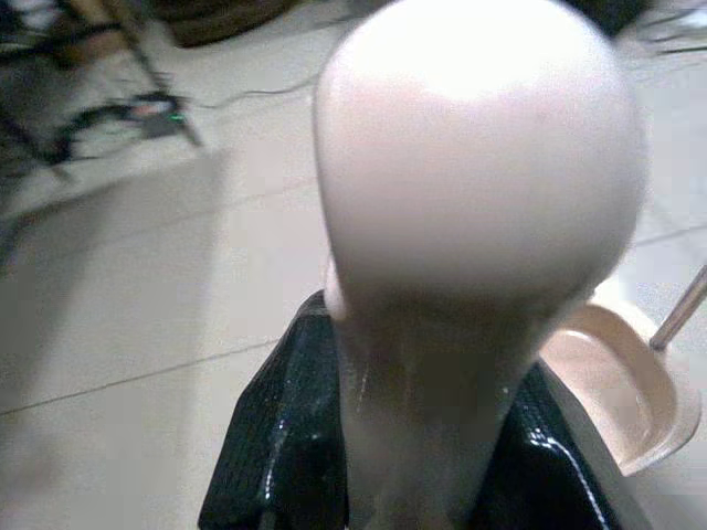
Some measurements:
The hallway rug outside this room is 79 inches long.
> Is point (46, 487) in front of point (493, 226), as seen from the camera?
No.
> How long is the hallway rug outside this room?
The hallway rug is 79 inches long.
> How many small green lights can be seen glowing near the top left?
One
> What's the z-distance of the spot at (475, 210) from the camera (millimetres)?
51 mm.
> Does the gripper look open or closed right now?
Closed around something pale
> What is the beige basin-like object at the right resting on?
The tiled floor
